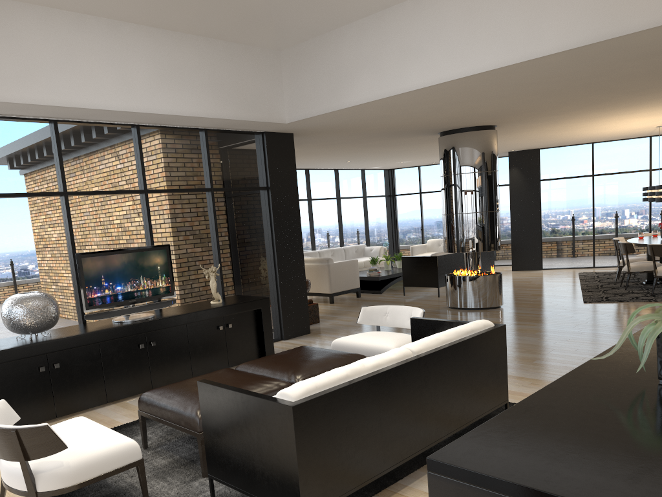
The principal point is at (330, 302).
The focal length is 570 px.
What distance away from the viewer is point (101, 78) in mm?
5236

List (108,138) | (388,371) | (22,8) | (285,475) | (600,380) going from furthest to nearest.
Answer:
1. (108,138)
2. (22,8)
3. (388,371)
4. (285,475)
5. (600,380)

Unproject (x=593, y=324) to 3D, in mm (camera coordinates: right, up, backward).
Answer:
(3302, -268, -7187)

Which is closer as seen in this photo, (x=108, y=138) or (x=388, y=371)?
(x=388, y=371)

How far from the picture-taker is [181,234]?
261 inches

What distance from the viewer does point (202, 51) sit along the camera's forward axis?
5.97 metres

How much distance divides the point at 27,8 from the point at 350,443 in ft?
14.8

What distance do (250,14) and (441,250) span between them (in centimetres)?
892

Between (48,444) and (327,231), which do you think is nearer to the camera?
(48,444)

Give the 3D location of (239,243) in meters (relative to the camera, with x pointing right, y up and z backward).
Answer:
(-1.16, 0.75, -7.22)

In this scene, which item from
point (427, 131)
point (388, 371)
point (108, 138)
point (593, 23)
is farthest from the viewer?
point (427, 131)

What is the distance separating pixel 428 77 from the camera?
17.6ft

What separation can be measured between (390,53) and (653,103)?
4.13m

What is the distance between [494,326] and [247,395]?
1956 mm

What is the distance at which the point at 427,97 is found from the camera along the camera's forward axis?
5.91 metres

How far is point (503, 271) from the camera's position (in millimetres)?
13499

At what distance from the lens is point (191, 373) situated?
237 inches

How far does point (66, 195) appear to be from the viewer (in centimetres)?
564

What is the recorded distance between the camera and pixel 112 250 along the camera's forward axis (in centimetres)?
556

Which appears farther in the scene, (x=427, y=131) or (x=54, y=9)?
(x=427, y=131)

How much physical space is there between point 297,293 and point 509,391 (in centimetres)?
366

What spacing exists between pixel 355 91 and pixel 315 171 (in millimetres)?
7583

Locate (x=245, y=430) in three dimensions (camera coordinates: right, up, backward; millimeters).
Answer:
(-437, -652, -2936)
